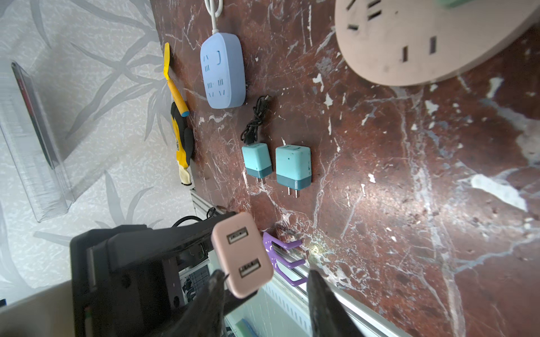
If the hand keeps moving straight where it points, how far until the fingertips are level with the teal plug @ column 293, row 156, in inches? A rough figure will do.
Roughly 5in.

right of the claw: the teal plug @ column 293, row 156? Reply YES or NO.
YES.

